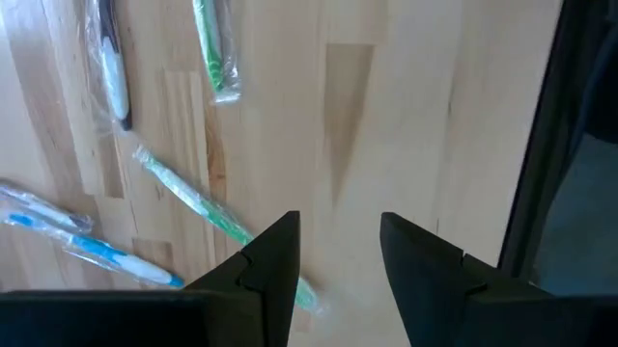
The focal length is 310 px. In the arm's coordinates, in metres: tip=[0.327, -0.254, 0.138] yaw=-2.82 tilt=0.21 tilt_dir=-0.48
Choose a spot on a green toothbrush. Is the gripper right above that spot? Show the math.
Green toothbrush: pixel (189, 196)
Spot straight below the gripper: (351, 169)
Error right in the image ~ -0.134 m
Error up in the image ~ -0.028 m
Image right, in the arm's axes = (cos(yaw), sin(yaw)) = (cos(-2.82), sin(-2.82)) = (-0.949, -0.316)
Image up, in the arm's axes = (-sin(yaw), cos(yaw)) = (0.316, -0.949)
Move = error right * image right + error up * image up = -0.134 * (-0.949, -0.316) + (-0.028) * (0.316, -0.949) = (0.118, 0.069) m
Goal = tip + move = (0.327, -0.254) + (0.118, 0.069) = (0.445, -0.185) m
Length of the move = sqrt(0.118**2 + 0.069**2) = 0.137 m
Lined up (within 0.02 m)? 0.137 >= 0.02, so no
